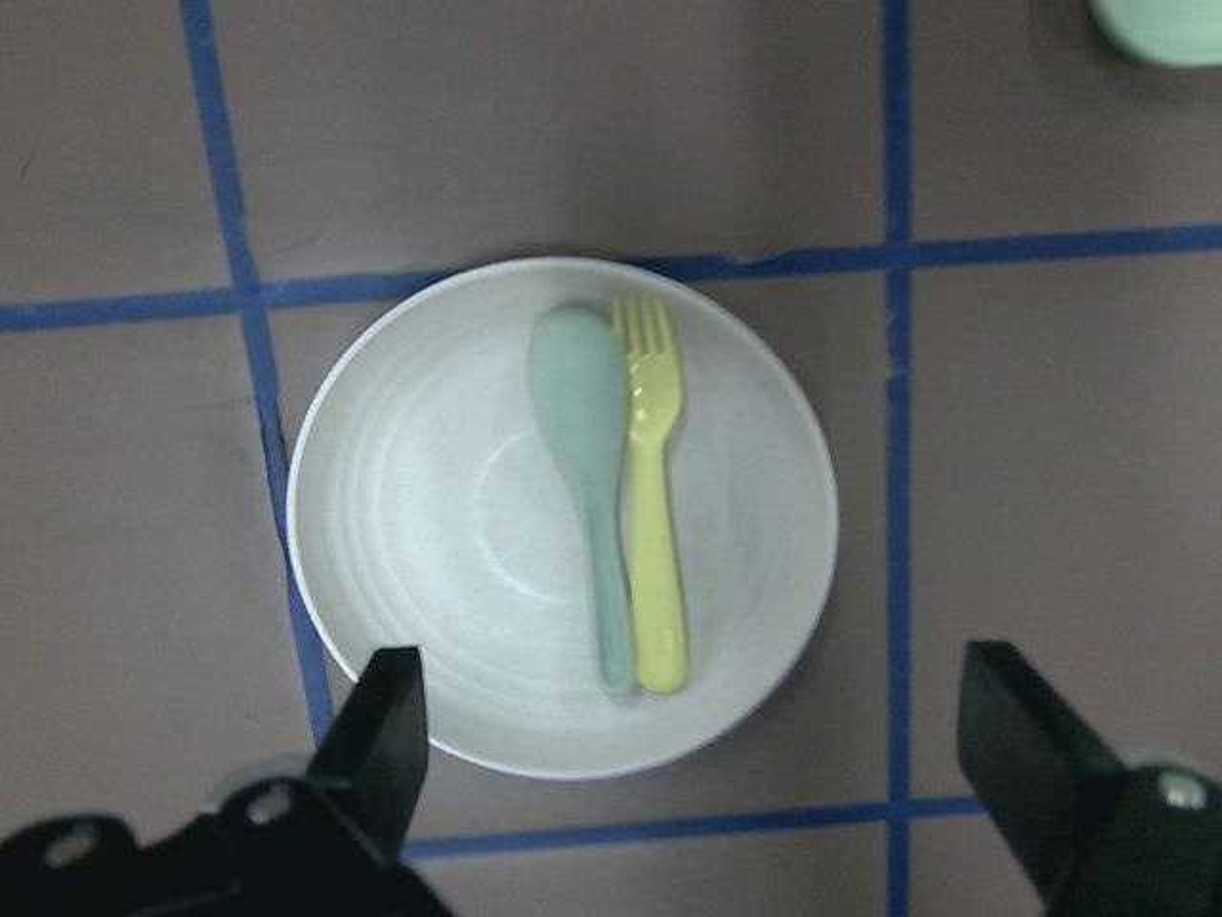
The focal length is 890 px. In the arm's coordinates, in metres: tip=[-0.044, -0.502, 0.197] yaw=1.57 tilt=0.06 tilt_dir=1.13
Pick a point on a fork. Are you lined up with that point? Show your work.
Fork: at (638, 316)
Going straight down, the gripper lands at: (640, 450)
Error right in the picture ~ -0.001 m
Error up in the picture ~ 0.049 m
Picture right, in the arm's axes = (cos(yaw), sin(yaw)) = (cos(1.57), sin(1.57)) = (0.001, 1.000)
Picture up, in the arm's axes = (-sin(yaw), cos(yaw)) = (-1.000, 0.001)
Move = error right * picture right + error up * picture up = -0.001 * (0.001, 1.000) + 0.049 * (-1.000, 0.001) = (-0.049, -0.001) m
Goal = tip + move = (-0.044, -0.502) + (-0.049, -0.001) = (-0.093, -0.503) m
Distance to move = sqrt((-0.049)**2 + (-0.001)**2) = 0.049 m
Lined up (within 0.02 m)? 0.049 >= 0.02, so no
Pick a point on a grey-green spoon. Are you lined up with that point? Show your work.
Grey-green spoon: at (575, 363)
Going straight down, the gripper lands at: (640, 450)
Error right in the picture ~ -0.023 m
Error up in the picture ~ 0.033 m
Picture right, in the arm's axes = (cos(yaw), sin(yaw)) = (cos(1.57), sin(1.57)) = (0.001, 1.000)
Picture up, in the arm's axes = (-sin(yaw), cos(yaw)) = (-1.000, 0.001)
Move = error right * picture right + error up * picture up = -0.023 * (0.001, 1.000) + 0.033 * (-1.000, 0.001) = (-0.033, -0.023) m
Goal = tip + move = (-0.044, -0.502) + (-0.033, -0.023) = (-0.077, -0.525) m
Distance to move = sqrt((-0.033)**2 + (-0.023)**2) = 0.040 m
Lined up (within 0.02 m)? 0.040 >= 0.02, so no
